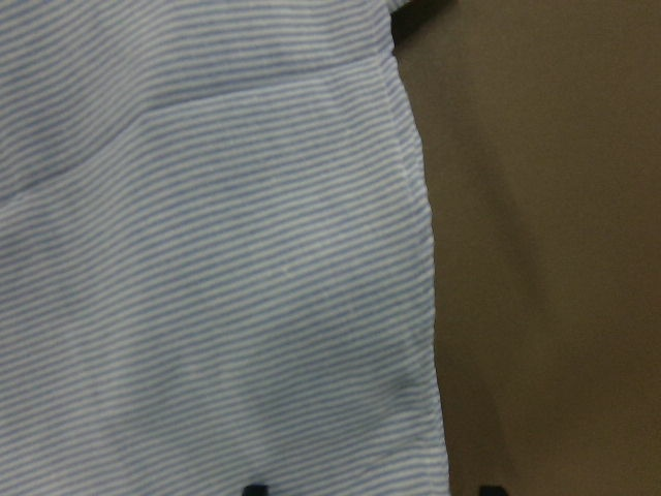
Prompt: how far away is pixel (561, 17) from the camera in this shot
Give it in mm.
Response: Estimated at 169mm.

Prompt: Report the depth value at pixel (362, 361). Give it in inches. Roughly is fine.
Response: The camera is 6in from pixel (362, 361).

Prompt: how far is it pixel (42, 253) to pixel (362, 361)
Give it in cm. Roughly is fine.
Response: ~10cm

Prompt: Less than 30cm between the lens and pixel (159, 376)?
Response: Yes.

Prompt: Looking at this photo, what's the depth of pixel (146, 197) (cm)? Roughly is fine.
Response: The camera is 14cm from pixel (146, 197).

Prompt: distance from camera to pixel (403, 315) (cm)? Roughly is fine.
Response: Roughly 14cm from the viewpoint.

